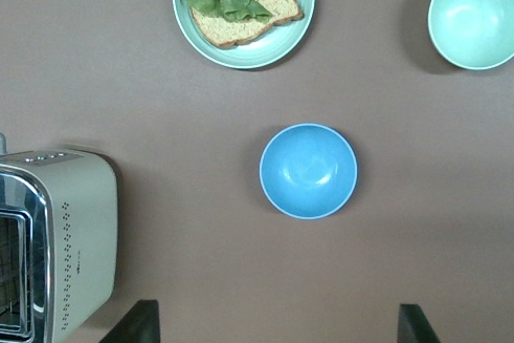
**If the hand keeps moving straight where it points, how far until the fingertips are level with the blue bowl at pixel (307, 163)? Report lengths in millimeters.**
448 millimeters forward.

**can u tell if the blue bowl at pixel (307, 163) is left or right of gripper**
I'd say right.

